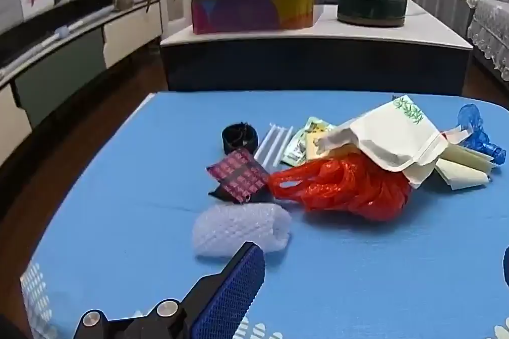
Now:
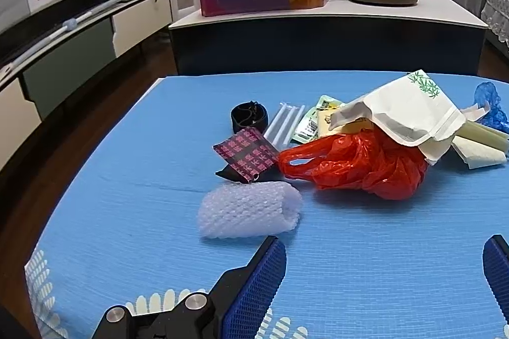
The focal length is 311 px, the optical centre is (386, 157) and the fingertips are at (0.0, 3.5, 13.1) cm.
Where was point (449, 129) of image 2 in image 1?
[432, 154]
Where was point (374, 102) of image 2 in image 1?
[360, 129]
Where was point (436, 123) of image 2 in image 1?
[419, 149]
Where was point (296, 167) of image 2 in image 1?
[286, 189]
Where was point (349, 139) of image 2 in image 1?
[336, 164]
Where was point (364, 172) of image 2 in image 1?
[351, 195]
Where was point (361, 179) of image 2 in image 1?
[348, 201]
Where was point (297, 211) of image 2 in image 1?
[287, 232]
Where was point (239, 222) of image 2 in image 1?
[232, 241]
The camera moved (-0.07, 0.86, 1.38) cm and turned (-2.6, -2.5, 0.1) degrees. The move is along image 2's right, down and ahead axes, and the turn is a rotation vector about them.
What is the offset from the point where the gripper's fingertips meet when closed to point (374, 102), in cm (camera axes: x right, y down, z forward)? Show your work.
In image 1: (360, 129)
Lens distortion: small
Corrected for the turn = (360, 129) rotated by (2.6, 2.5, -0.1) degrees = (373, 115)
Shift in y = 115 - 102 = 13 px
Pixels from centre = 115 - 157 = -42 px
Depth = (focal length · move down - pixels from centre · move ahead) / shift = (311 · 0.86 - (-42) · 1.38) / 13 = (267.46 - (-57.96)) / 13 = 325.42 / 13 = 25.0 cm
Right of the camera = (x - centre x) · depth / focal length = (374 - 386) · 25.0 / 311 = -1.0 cm
Down from the camera = (y - centre y) · depth / focal length = (102 - 157) · 25.0 / 311 = -4.4 cm
From the fingertips = (right, down, depth) - fingertips = (-1.0, -4.4, 25.0) - (0.0, 3.5, 13.1) = (-1.0, -7.9, 11.9) cm
Between the fingers? no
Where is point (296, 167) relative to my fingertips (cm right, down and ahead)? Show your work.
In image 1: (286, 189)
Lens distortion: small
Corrected for the turn = (286, 189) rotated by (2.6, 2.5, -0.1) degrees = (301, 175)
Shift in y = 175 - 167 = 8 px, too small to triangulate
Depth ≈ 28.2 cm
Right of the camera ≈ -8.4 cm
Down from the camera ≈ 0.9 cm
From the fingertips = (right, down, depth) - fingertips = (-8.4, 0.9, 28.2) - (0.0, 3.5, 13.1) = (-8.4, -2.6, 15.1) cm
Between the fingers? no
